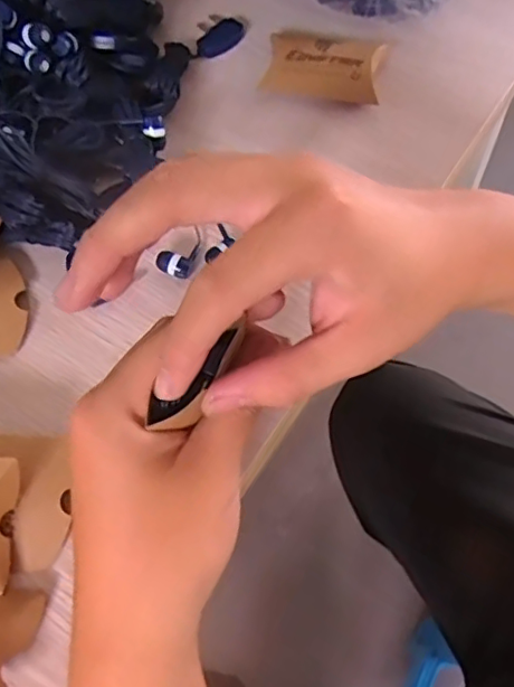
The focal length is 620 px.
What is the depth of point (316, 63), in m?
0.398
